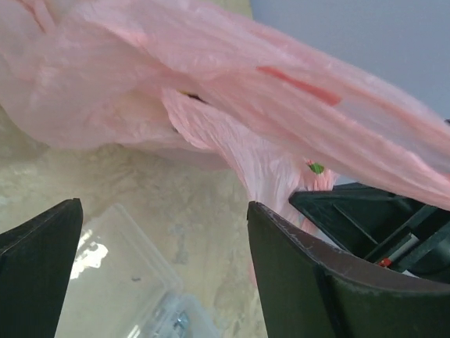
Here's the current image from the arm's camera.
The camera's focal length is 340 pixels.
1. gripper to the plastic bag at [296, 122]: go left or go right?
right
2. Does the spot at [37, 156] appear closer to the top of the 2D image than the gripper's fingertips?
yes
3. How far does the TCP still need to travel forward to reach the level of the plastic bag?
5.1 cm
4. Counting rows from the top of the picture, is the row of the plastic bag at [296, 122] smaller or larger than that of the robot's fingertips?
smaller
